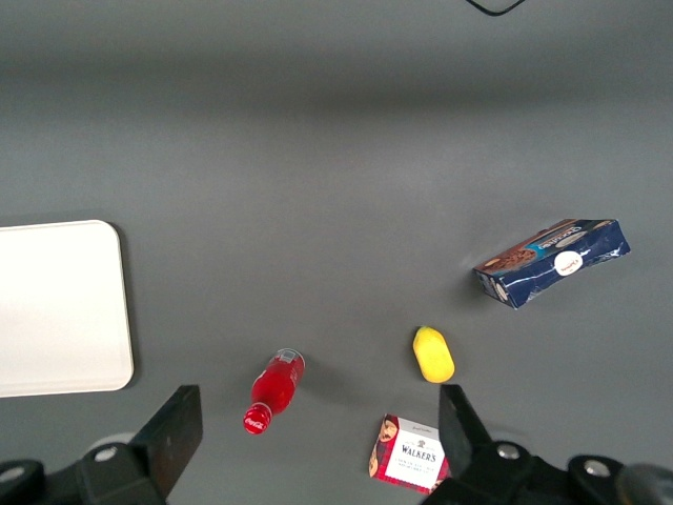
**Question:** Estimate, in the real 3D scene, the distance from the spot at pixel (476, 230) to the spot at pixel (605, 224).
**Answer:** 16.5 cm

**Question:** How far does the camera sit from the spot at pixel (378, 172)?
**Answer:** 60.2 cm

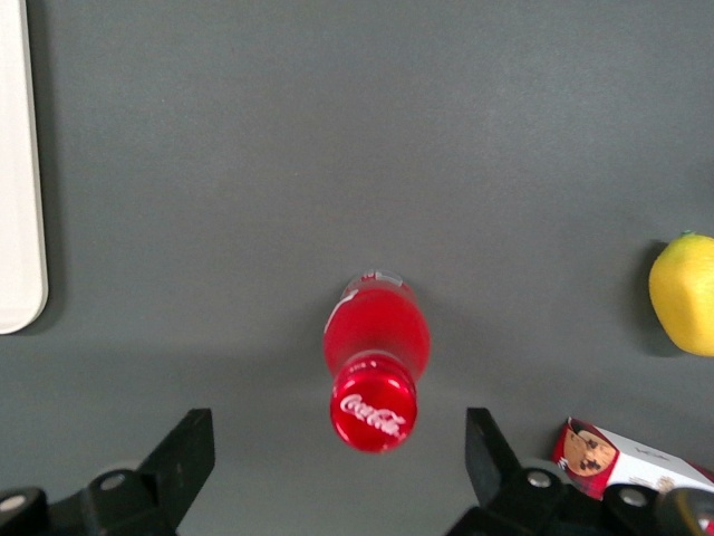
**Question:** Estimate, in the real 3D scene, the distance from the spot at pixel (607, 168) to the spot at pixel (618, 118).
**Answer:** 3.5 cm

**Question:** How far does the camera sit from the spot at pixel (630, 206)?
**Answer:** 30.7 cm

